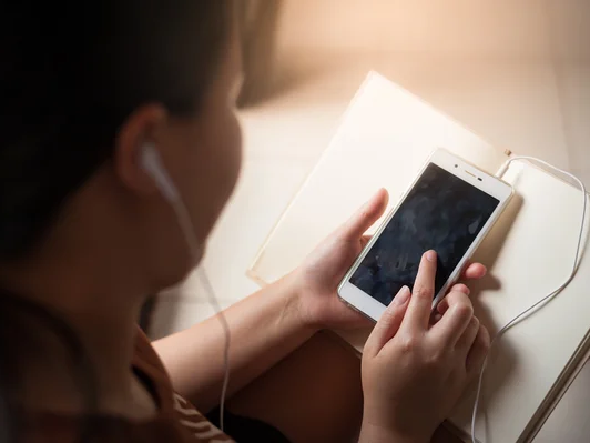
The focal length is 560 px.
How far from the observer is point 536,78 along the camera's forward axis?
1010 millimetres

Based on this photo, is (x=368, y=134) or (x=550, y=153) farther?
(x=550, y=153)

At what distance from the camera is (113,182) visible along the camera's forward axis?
287 millimetres

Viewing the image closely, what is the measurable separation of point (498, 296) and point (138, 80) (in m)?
0.44

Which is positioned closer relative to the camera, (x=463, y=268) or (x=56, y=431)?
(x=56, y=431)

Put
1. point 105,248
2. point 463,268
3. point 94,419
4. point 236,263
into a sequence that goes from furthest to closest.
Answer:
point 236,263 → point 463,268 → point 94,419 → point 105,248

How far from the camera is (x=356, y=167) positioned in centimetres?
65

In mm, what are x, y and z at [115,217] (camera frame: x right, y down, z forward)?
(-97, -2, 303)

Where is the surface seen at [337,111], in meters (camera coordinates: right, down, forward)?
(0.08, -0.20, 1.03)

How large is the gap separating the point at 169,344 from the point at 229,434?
0.12 metres

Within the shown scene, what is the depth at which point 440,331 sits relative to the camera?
53 cm

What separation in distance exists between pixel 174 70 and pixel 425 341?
37 centimetres

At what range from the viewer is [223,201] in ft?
1.26

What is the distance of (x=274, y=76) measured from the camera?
3.56 ft

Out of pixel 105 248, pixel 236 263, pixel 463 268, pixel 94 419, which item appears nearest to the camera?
pixel 105 248

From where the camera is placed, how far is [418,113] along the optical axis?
2.13 ft

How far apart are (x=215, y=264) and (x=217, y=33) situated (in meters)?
0.66

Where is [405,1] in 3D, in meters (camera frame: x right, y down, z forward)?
(0.22, -0.44, 1.11)

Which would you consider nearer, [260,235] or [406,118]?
[406,118]

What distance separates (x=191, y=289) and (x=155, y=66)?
2.36 ft

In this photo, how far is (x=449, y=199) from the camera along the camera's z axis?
0.61 metres

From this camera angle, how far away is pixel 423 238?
600 mm

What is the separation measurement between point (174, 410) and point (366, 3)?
0.90m
